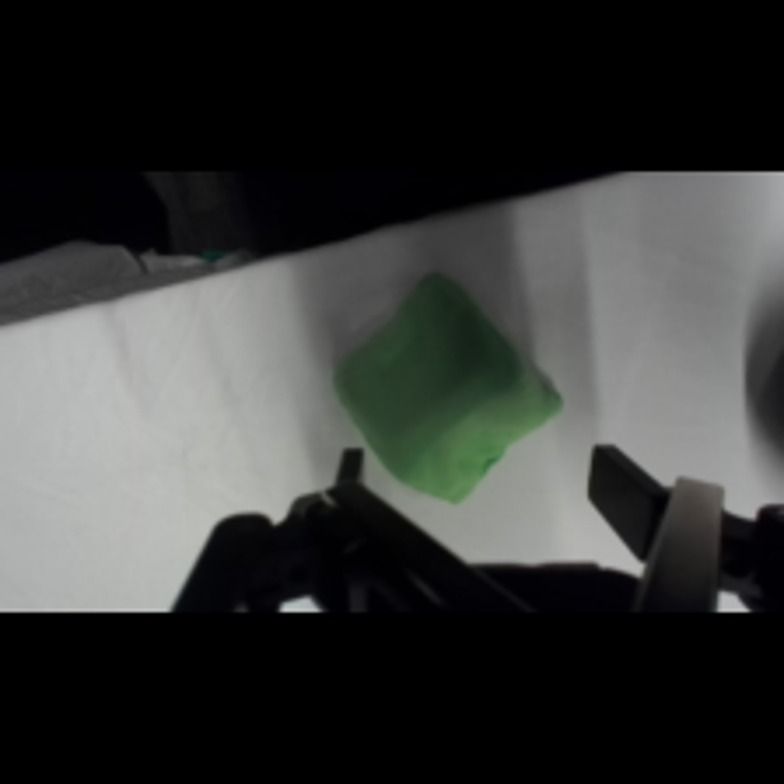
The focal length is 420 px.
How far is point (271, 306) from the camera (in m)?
0.21
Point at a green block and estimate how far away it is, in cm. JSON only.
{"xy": [439, 393], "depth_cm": 20.0}
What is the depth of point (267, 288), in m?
0.21
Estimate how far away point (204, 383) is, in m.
0.22
